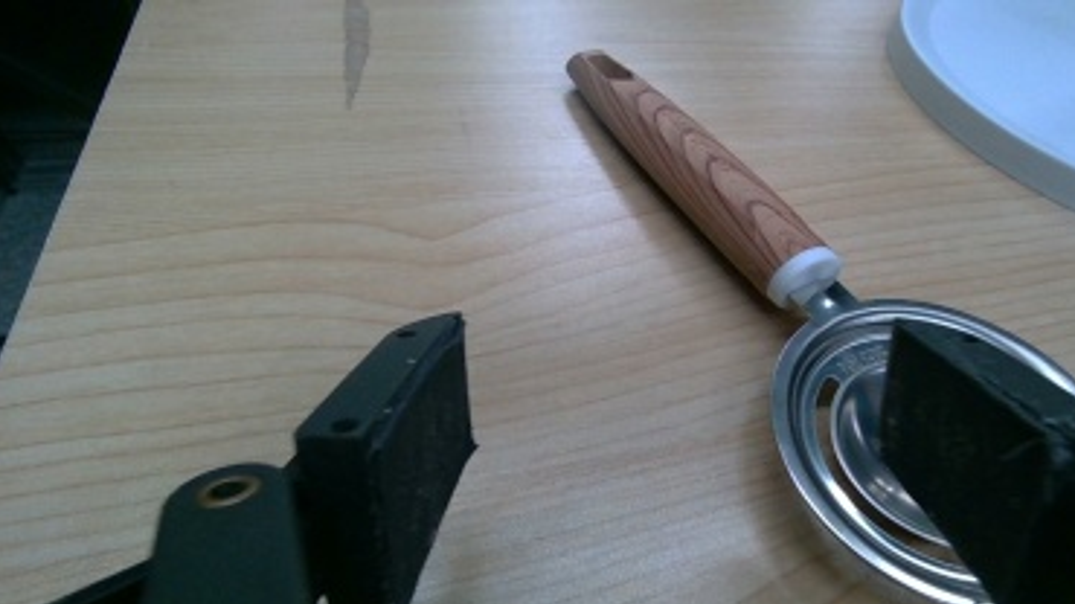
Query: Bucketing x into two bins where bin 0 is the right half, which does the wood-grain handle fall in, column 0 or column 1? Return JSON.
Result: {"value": "column 0"}
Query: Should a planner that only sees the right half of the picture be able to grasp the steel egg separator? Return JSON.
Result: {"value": "yes"}
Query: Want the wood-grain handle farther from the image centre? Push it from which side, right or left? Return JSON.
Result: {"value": "left"}
